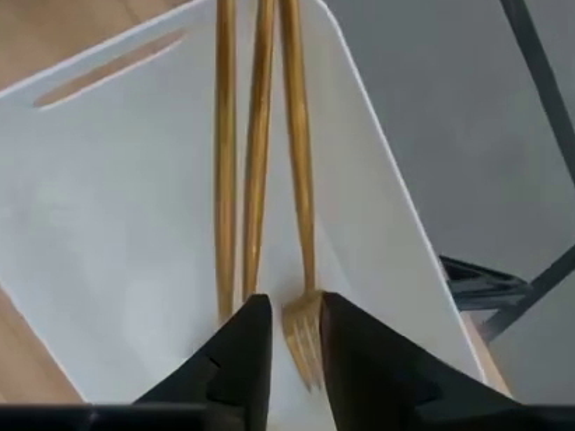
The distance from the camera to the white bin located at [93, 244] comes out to 20 cm.
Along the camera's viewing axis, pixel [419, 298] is 19 cm out.
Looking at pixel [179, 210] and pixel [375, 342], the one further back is pixel [179, 210].
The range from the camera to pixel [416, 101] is 124 cm.
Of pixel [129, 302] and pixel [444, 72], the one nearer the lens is pixel [129, 302].
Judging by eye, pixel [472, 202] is 134 cm from the camera.
